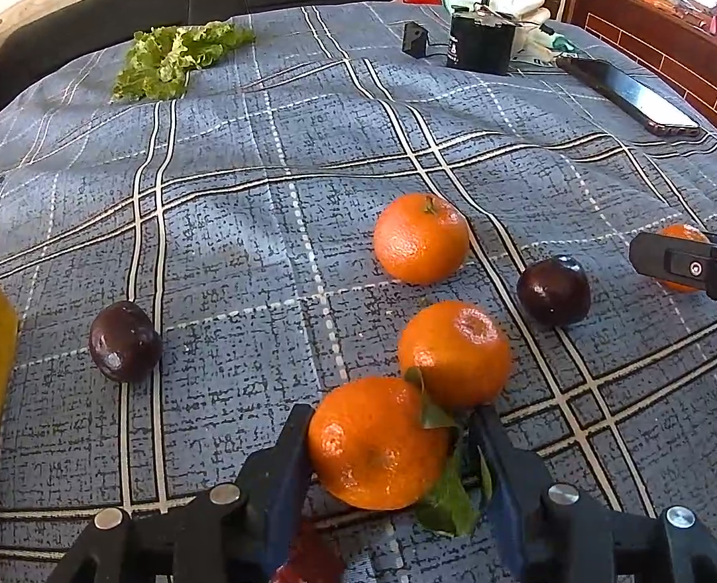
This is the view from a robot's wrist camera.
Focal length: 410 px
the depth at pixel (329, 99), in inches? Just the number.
9.6
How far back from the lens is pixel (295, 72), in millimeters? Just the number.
296
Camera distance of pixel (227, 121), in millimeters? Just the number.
242
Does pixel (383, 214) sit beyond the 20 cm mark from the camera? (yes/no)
No
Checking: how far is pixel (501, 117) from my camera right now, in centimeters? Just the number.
24.7
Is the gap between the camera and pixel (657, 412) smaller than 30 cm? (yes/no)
Yes
